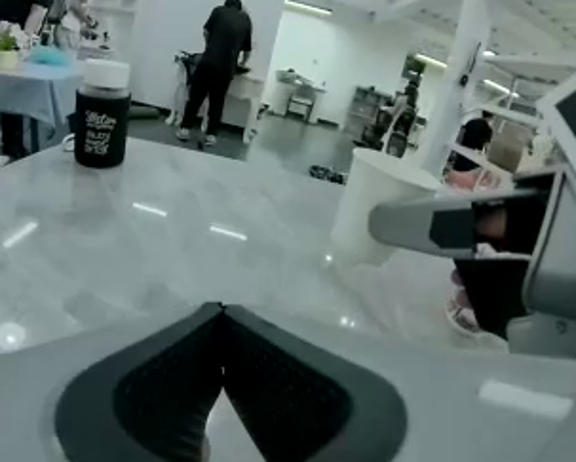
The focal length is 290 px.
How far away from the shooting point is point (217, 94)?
254.6cm

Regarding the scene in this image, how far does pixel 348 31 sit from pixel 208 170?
5607mm

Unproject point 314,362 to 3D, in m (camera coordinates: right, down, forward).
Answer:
(0.008, 0.035, 0.078)

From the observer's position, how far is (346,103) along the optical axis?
5.32 m

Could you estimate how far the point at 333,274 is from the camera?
1.133 feet

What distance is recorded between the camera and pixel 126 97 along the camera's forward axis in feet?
1.11

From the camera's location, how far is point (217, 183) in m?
0.45

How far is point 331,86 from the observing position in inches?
201.52

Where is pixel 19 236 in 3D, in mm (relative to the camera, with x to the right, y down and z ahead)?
(-255, 20, 209)

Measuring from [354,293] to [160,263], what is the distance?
0.21 metres

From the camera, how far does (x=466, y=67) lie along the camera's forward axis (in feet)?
7.71

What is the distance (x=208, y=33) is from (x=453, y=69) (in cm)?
241.9

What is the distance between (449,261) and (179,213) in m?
0.42

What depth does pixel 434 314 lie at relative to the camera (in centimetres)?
33.5

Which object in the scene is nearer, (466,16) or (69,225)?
(69,225)

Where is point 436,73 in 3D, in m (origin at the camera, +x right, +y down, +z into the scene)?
(2.832, -2.695, 4.624)

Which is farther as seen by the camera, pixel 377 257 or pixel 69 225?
pixel 69 225

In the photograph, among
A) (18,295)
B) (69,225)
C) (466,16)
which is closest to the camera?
(18,295)

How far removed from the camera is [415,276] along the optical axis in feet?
1.29

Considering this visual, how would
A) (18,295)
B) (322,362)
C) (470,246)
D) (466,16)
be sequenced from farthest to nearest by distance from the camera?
1. (466,16)
2. (18,295)
3. (470,246)
4. (322,362)

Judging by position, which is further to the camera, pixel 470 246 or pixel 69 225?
pixel 69 225

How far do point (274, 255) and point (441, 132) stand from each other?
2984mm

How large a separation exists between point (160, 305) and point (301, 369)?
7.34 inches
